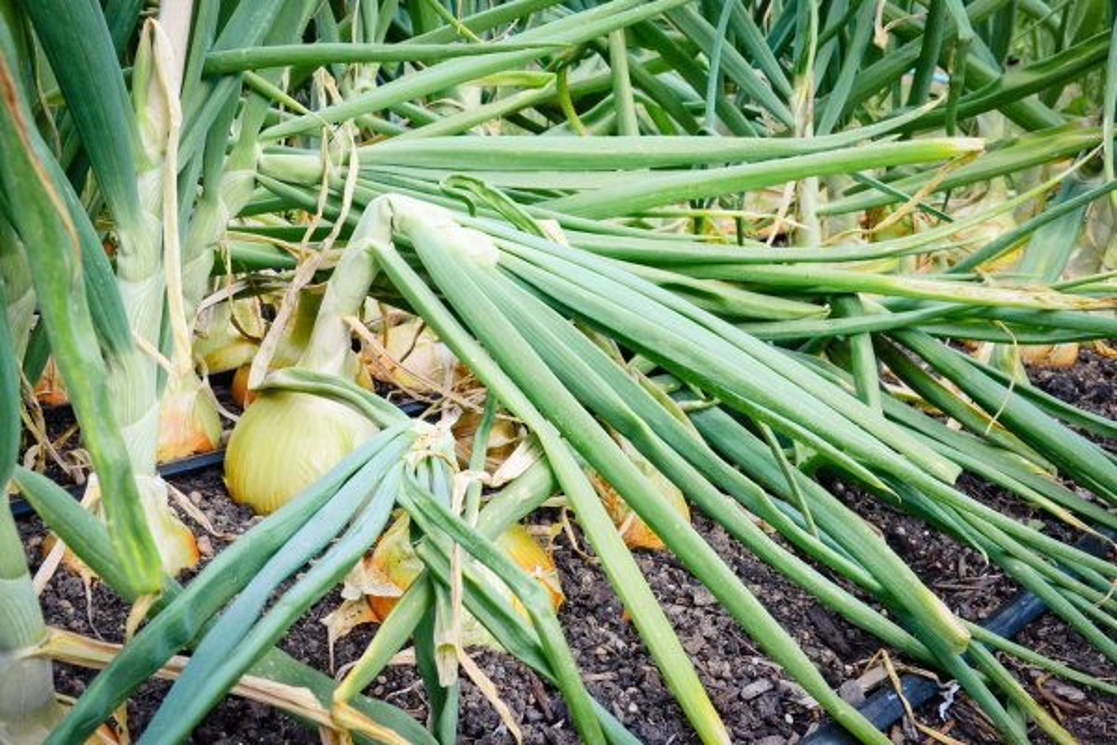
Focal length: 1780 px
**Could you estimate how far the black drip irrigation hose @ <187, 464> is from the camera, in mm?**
The camera is 1140 millimetres from the black drip irrigation hose @ <187, 464>.

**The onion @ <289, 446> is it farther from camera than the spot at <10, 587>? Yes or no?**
Yes.

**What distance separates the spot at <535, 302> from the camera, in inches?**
38.1 inches.

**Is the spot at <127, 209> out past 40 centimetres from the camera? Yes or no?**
Yes.

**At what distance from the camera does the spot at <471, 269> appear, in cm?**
Close to 98.1 centimetres.

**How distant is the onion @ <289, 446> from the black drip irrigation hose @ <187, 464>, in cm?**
Roughly 12.0 centimetres.

